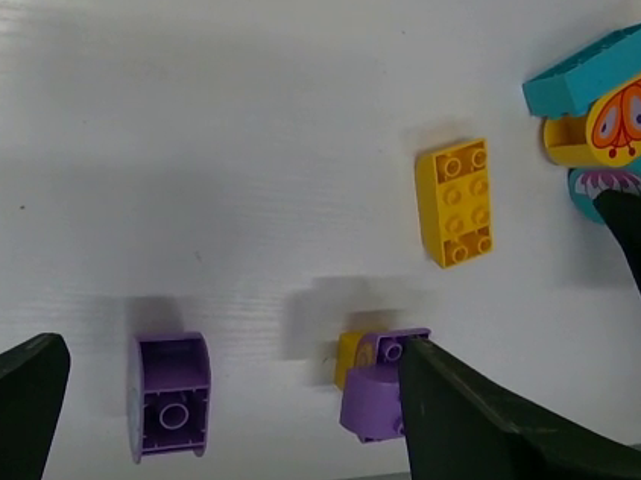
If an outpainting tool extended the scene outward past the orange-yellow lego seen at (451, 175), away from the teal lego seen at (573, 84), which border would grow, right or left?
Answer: left
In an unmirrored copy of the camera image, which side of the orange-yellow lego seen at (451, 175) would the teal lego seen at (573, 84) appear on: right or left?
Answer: right
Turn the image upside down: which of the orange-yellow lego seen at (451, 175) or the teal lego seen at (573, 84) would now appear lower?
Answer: the teal lego
